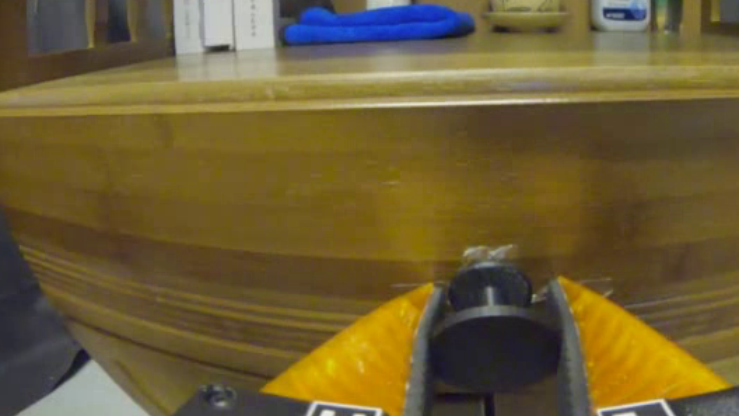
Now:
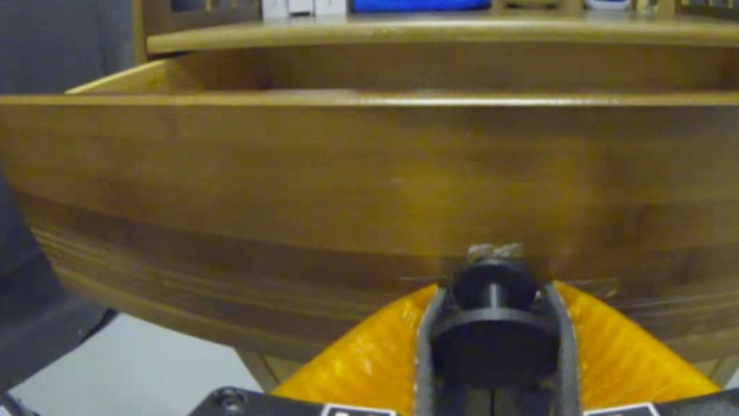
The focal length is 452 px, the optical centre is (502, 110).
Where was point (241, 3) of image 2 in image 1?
[150, 35]
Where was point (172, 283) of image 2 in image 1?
moved
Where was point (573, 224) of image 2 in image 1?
moved
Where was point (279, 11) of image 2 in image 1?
[193, 46]
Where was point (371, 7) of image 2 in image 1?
[311, 37]
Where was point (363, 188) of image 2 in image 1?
moved
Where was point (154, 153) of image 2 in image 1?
moved
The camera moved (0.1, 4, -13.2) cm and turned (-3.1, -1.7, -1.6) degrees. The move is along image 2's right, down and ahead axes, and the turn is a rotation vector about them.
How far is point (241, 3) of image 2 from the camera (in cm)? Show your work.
Match in image 1: (150, 35)
Lens distortion: too large to triangulate
Depth ≈ 39.7 cm
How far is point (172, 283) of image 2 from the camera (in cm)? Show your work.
Match in image 1: it moved, so can't triangulate
Depth ≈ 14.2 cm
